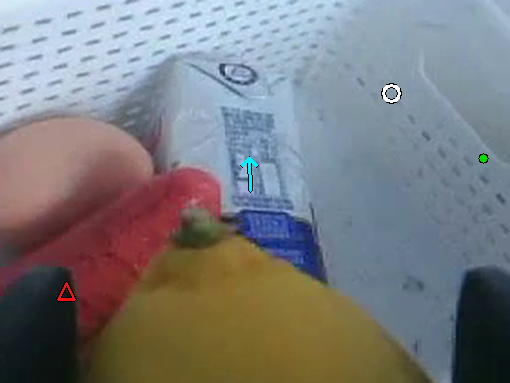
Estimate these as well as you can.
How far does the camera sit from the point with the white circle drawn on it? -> It's about 34.5 cm away.
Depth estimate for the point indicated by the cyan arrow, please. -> Estimated at 28.0 cm.
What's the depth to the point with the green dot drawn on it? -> 32.4 cm from the camera.
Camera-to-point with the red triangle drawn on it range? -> About 11.1 cm.
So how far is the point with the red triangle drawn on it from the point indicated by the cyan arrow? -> About 17.2 cm apart.
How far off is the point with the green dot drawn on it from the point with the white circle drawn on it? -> Approximately 4.5 cm.
